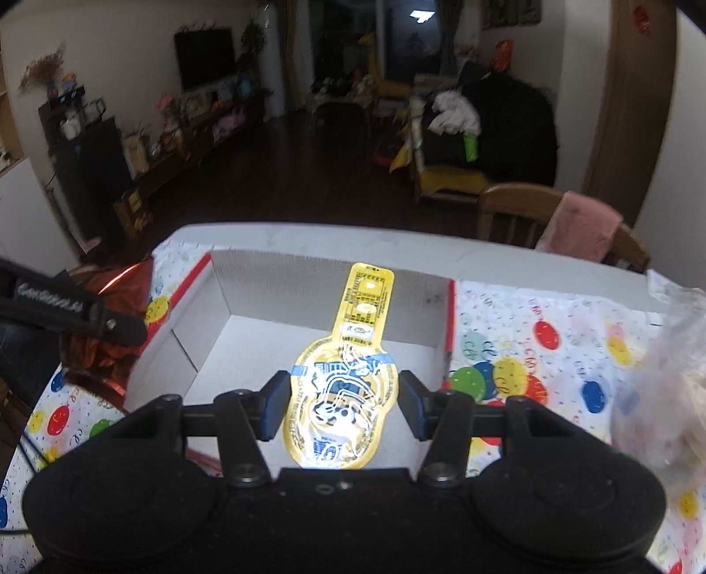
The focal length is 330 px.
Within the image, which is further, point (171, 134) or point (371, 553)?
point (171, 134)

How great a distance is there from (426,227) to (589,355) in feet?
5.135

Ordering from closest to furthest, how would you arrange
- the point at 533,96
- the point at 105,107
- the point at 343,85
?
the point at 533,96
the point at 105,107
the point at 343,85

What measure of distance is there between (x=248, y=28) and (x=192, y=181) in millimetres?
2520

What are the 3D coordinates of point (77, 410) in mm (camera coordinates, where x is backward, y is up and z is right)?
(-312, -147, -360)

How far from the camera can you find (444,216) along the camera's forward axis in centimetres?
189.4

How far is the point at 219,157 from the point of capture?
2.988m

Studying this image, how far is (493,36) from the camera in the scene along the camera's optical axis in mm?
2371

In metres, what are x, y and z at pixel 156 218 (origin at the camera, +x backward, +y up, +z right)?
(-2.157, 0.632, -1.451)

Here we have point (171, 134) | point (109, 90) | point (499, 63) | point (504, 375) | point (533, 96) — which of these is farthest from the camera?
point (171, 134)

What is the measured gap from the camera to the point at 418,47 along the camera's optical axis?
3372mm

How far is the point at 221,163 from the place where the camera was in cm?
286.2

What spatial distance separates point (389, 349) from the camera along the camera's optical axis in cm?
37.5

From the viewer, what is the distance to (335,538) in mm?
41

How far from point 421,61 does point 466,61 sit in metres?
0.618

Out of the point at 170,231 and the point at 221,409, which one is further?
the point at 170,231

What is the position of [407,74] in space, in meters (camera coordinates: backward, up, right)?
(-3.694, 3.124, 0.851)

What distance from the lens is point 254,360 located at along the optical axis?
0.373m

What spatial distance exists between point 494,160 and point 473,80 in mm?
520

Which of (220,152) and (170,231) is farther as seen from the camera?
(220,152)

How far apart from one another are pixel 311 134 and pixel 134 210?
208.9 centimetres

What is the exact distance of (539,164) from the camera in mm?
1521

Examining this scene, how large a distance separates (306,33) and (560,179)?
3967 mm
